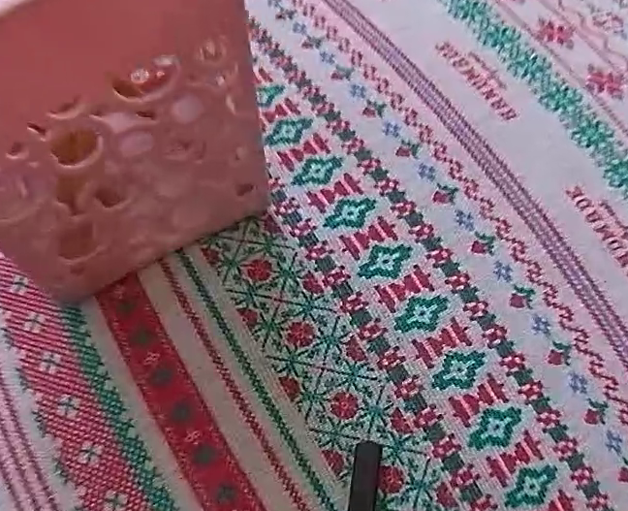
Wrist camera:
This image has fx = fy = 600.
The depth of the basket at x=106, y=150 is 119 millimetres.
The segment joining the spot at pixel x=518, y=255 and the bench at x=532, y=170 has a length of 33 millimetres.
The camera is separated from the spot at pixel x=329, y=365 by 153 millimetres.
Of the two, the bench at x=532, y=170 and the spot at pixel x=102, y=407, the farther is the bench at x=532, y=170.
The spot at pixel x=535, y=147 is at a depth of 186 millimetres.
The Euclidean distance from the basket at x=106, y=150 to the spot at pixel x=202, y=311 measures 57 millimetres.
